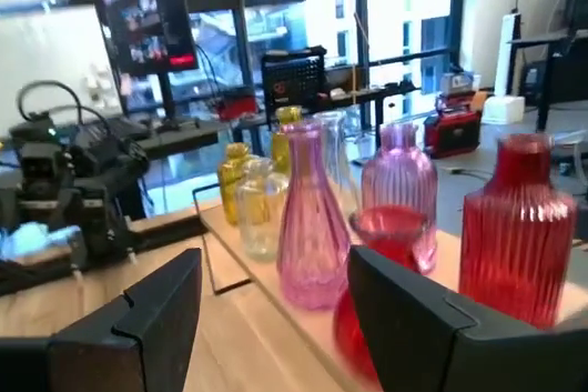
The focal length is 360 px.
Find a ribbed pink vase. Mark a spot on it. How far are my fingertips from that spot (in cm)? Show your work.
Where the fingertips would meet: pixel (277, 261), depth ~ 10.9 cm
Ribbed pink vase: pixel (315, 240), depth ~ 27.8 cm
Ahead = object depth - fingertip depth = 27.8 - 10.9 = 16.9 cm
Right of the fingertips ~ 4.6 cm
Down from the fingertips ~ 1.2 cm
Distance = sqrt(ahead**2 + right**2 + down**2) = sqrt(16.9**2 + 4.6**2 + 1.2**2) = 17.6 cm
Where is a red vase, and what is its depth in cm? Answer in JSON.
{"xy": [388, 227], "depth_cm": 20.3}
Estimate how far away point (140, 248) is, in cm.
74.9
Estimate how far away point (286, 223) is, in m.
0.292
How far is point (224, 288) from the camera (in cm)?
59.4
